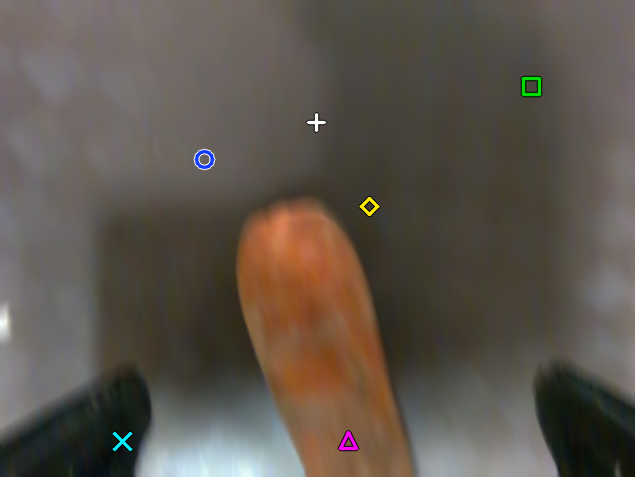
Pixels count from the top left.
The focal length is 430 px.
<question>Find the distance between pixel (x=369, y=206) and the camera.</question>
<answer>About 112 mm.</answer>
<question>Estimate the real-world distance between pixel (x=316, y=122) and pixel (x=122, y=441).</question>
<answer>About 85 mm.</answer>
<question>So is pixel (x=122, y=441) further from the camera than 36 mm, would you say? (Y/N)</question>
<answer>Y.</answer>
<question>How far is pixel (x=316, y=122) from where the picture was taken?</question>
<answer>About 111 mm.</answer>
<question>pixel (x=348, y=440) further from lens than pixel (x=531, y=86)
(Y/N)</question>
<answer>N.</answer>
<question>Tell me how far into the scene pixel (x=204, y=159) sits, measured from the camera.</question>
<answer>About 109 mm.</answer>
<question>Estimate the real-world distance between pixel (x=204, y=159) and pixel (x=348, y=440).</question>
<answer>About 75 mm.</answer>
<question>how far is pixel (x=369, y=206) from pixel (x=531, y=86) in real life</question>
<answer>About 58 mm.</answer>
